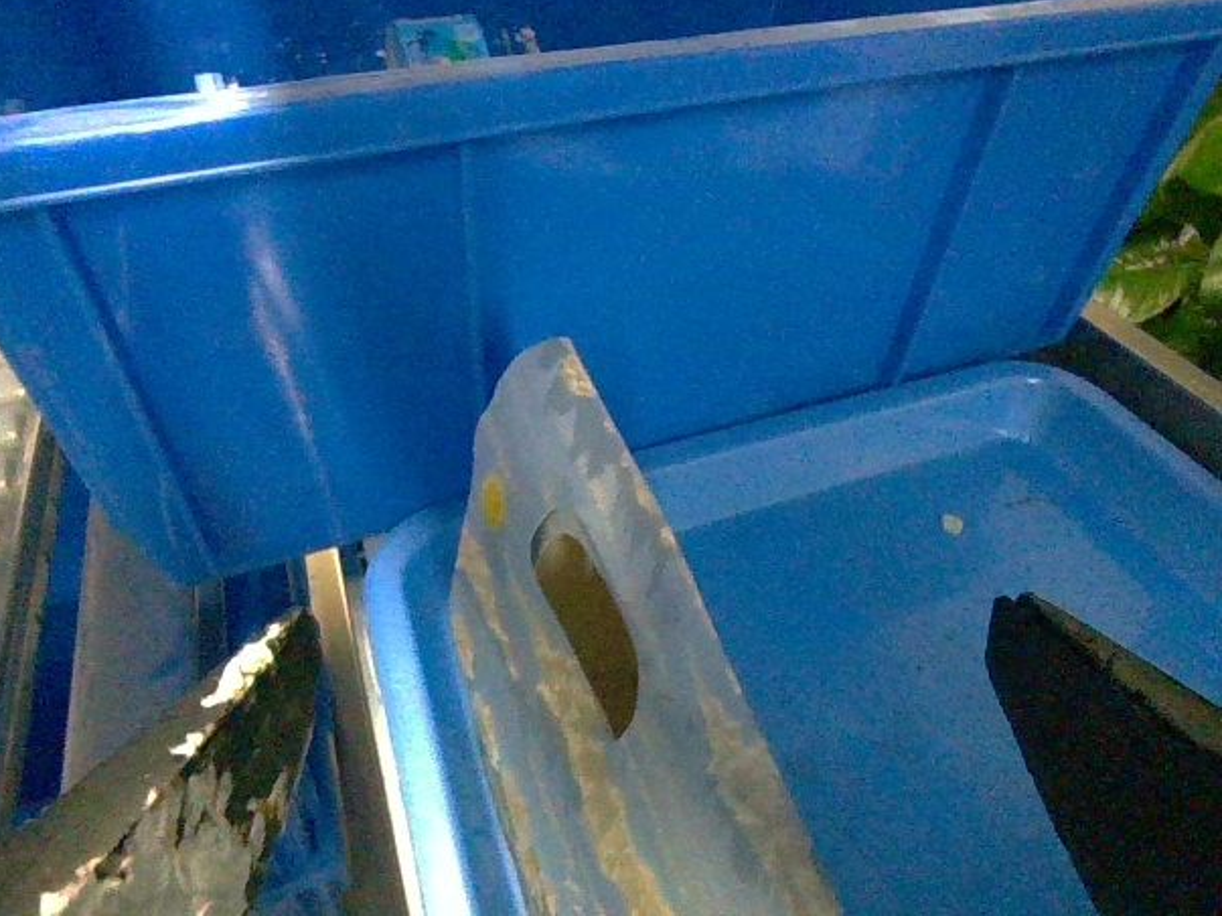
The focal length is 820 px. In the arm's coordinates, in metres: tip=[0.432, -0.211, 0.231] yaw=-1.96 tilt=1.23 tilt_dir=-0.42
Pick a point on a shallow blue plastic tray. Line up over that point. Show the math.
Shallow blue plastic tray: at (850, 596)
Spot straight below the gripper: (636, 736)
Error right in the image ≈ 0.105 m
Error up in the image ≈ 0.111 m
Image right, in the arm's axes = (cos(yaw), sin(yaw)) = (cos(-1.96), sin(-1.96)) = (-0.379, -0.925)
Image up, in the arm's axes = (-sin(yaw), cos(yaw)) = (0.925, -0.379)
Move = error right × image right + error up × image up = 0.105 × (-0.379, -0.925) + 0.111 × (0.925, -0.379) = (0.063, -0.139) m
Goal = tip + move = (0.432, -0.211) + (0.063, -0.139) = (0.495, -0.350) m
Length of the move = √(0.063² + (-0.139)²) = 0.153 m
Lined up already (within 0.02 m)? 0.153 ≥ 0.02, so no
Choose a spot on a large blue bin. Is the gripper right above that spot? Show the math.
Large blue bin: at (783, 175)
Spot straight below the gripper: (636, 736)
Error right in the image ≈ 0.058 m
Error up in the image ≈ 0.187 m
Image right, in the arm's axes = (cos(yaw), sin(yaw)) = (cos(-1.96), sin(-1.96)) = (-0.379, -0.925)
Image up, in the arm's axes = (-sin(yaw), cos(yaw)) = (0.925, -0.379)
Move = error right × image right + error up × image up = 0.058 × (-0.379, -0.925) + 0.187 × (0.925, -0.379) = (0.151, -0.125) m
Goal = tip + move = (0.432, -0.211) + (0.151, -0.125) = (0.583, -0.336) m
Length of the move = √(0.151² + (-0.125)²) = 0.196 m
Lined up (within 0.02 m)? 0.196 ≥ 0.02, so no
